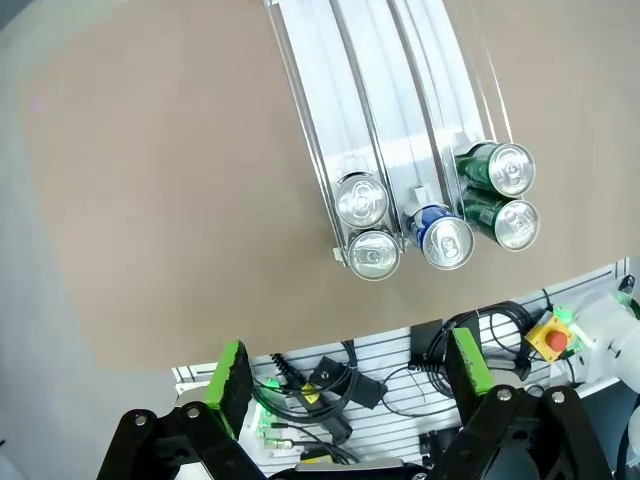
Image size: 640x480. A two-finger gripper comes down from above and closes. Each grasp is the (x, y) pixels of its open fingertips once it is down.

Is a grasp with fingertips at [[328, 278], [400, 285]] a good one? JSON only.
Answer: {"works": false, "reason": "slips"}

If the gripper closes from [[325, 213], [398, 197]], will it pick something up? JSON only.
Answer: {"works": true}

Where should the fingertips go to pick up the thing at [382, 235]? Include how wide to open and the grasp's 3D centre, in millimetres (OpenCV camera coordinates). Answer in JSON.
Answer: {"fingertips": [[338, 229], [395, 217]], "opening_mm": 62, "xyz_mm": [50, -22, 376]}

